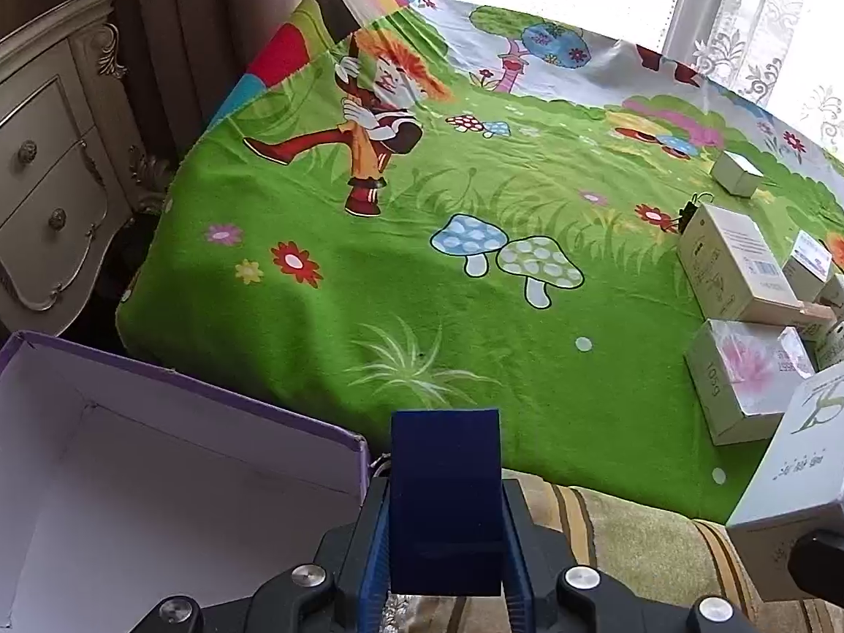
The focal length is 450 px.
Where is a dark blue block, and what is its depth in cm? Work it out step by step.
Position in the image: (447, 455)
Edges: (389, 502), (502, 502)
Apparent span = 502 - 389 = 113 px
Actual span ≈ 2.8 cm
Distance = focal length × actual span / apparent span = 450 × 2.8 / 113 = 11.2 cm
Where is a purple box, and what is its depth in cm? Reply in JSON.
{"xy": [102, 485], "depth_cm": 28.3}
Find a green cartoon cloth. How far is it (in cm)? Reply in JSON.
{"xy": [431, 202], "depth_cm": 31.1}
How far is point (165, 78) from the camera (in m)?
0.443
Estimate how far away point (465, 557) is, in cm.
10.2
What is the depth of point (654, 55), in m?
0.480
